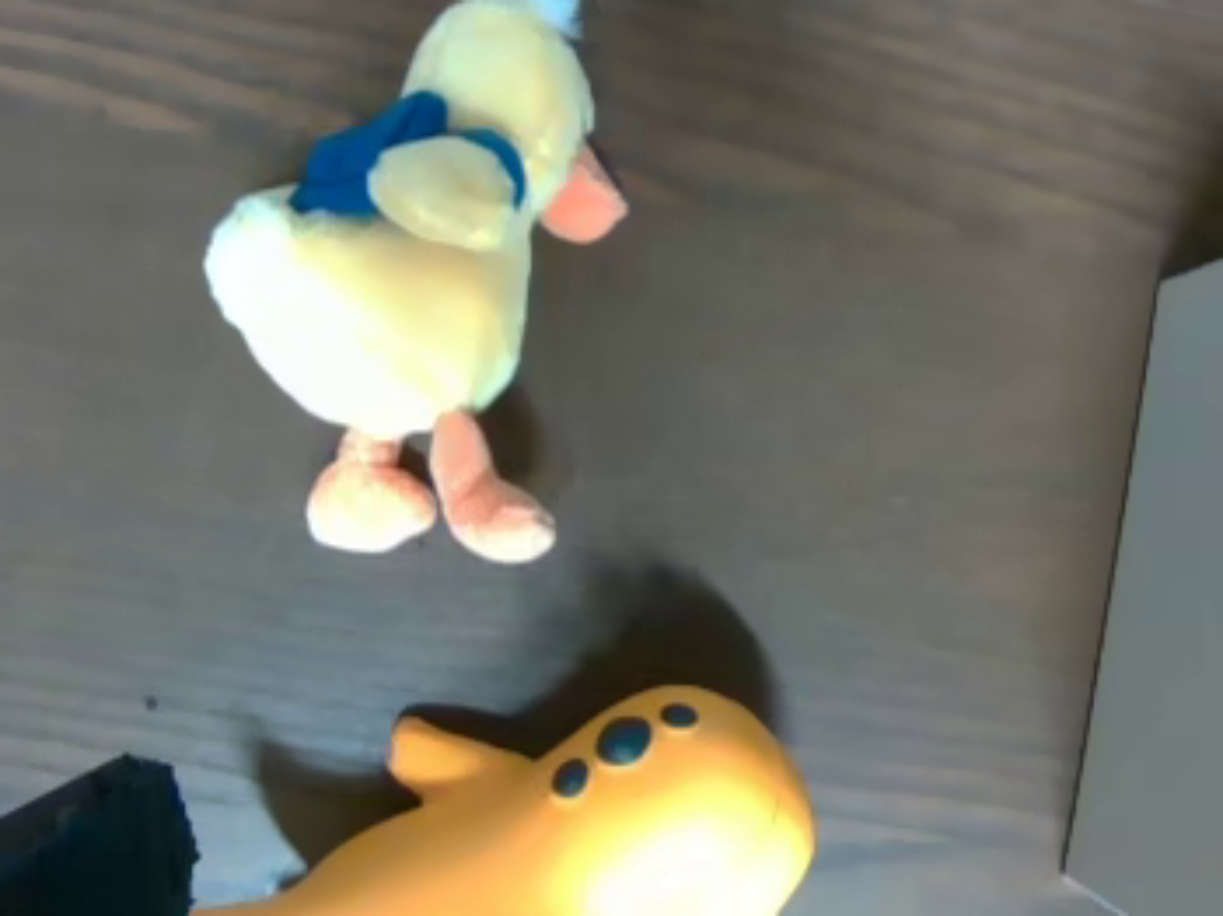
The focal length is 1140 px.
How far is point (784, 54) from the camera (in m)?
0.35
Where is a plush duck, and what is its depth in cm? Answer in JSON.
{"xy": [368, 260], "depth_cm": 26.2}
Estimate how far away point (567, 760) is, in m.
0.27
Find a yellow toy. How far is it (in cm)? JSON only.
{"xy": [616, 851], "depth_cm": 25.8}
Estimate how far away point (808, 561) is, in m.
0.33
